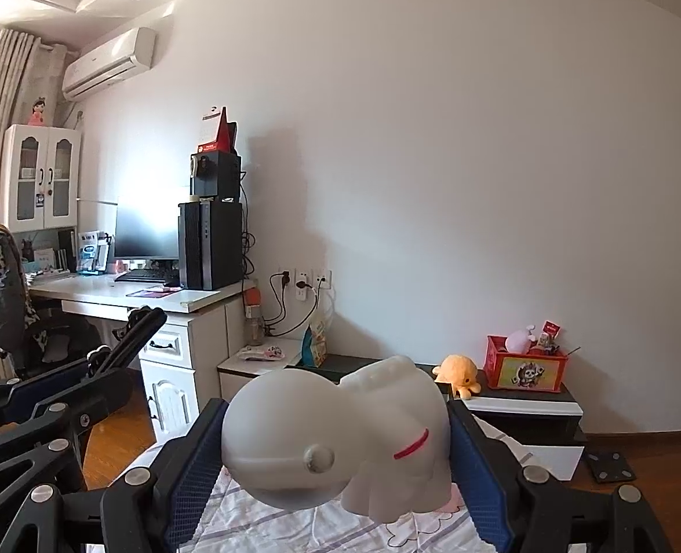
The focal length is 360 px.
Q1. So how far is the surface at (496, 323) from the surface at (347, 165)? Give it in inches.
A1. Roughly 37.9 inches.

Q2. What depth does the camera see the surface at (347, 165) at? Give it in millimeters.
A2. The camera is 1545 millimeters from the surface at (347, 165).

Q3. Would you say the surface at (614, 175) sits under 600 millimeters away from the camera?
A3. no

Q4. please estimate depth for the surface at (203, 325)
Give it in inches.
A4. Close to 50.5 inches.

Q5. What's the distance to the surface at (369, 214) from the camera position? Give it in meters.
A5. Somewhere near 1.545 meters.

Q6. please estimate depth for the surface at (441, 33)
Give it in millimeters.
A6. Around 1371 millimeters.

